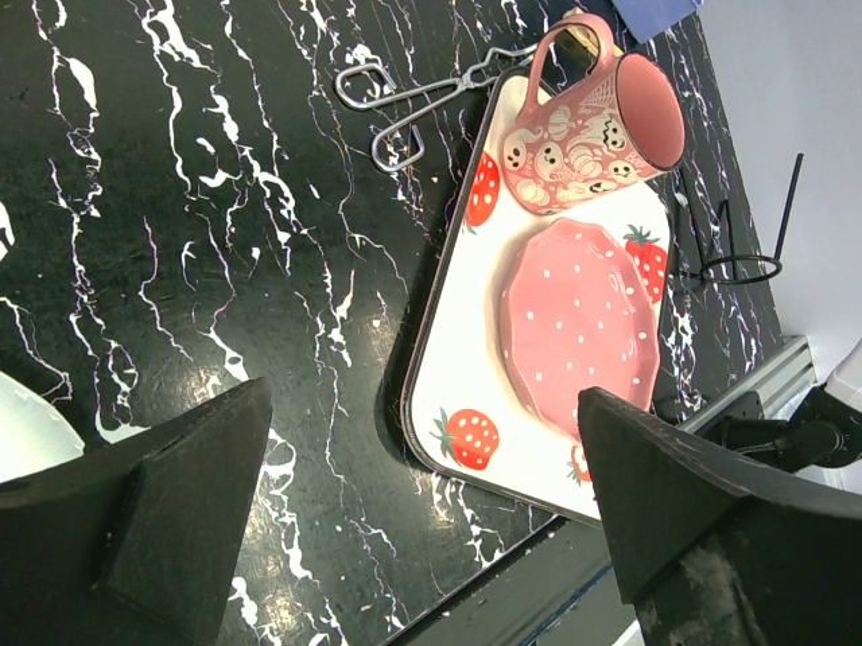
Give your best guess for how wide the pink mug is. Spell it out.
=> Twelve centimetres.
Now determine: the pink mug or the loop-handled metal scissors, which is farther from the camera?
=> The loop-handled metal scissors.
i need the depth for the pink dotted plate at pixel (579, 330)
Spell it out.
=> Forty-six centimetres.
